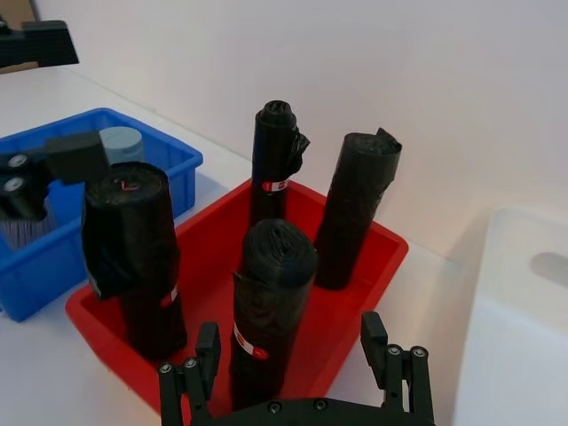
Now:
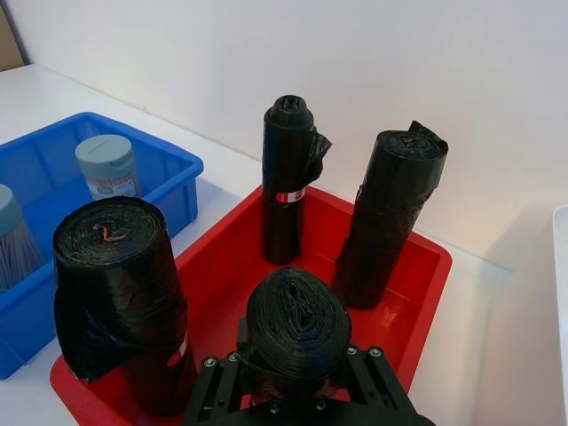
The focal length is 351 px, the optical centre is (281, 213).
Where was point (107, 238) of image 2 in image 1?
[124, 188]
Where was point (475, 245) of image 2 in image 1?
[438, 245]
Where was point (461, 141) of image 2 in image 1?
[425, 150]
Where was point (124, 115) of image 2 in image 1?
[135, 114]
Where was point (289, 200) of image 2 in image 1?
[273, 189]
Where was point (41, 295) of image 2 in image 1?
[58, 250]
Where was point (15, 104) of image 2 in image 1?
[38, 98]
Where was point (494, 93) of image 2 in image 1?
[452, 111]
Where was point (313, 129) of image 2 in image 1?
[296, 129]
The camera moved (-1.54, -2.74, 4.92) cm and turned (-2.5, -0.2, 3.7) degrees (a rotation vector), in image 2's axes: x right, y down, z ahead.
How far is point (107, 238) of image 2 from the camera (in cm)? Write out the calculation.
Same point in image 1: (124, 188)
Lens distortion: small
Without the rotation = (124, 188) rotated by (2.5, 0.2, -3.7) degrees = (123, 183)
Shift in y = 183 - 238 = -55 px
Pixels from centre = 183 - 213 = -30 px
Depth = (focal length · move down - pixels from centre · move ahead) / shift = (351 · (-2.74) - (-30) · 4.92) / (-55) = (-961.74 - (-147.6)) / (-55) = -814.14 / (-55) = 14.8 cm
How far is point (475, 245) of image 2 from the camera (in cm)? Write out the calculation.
Same point in image 1: (438, 245)
Lens distortion: small
Without the rotation = (438, 245) rotated by (2.5, 0.2, -3.7) degrees = (440, 219)
Shift in x = 440 - 475 = -35 px
Pixels from centre = 440 - 281 = 159 px
Depth = (focal length · move right - pixels from centre · move ahead) / shift = (351 · (-1.54) - 159 · 4.92) / (-35) = (-540.54 - 782.28) / (-35) = -1322.82 / (-35) = 37.8 cm
